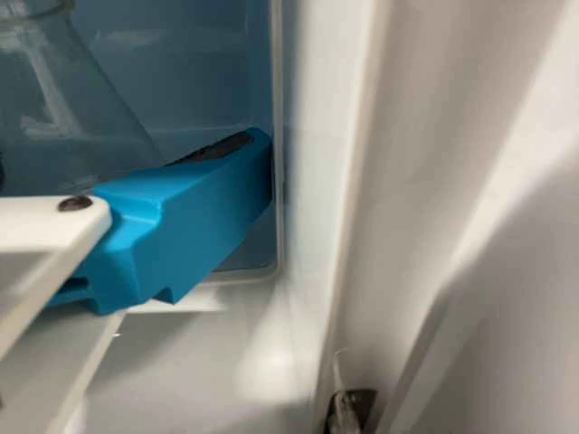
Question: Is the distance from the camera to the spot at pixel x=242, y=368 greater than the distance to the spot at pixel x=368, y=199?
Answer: yes

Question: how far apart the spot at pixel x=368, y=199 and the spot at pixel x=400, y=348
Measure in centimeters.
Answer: 3.9 cm

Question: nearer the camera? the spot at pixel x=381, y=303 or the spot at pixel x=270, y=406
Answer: the spot at pixel x=381, y=303

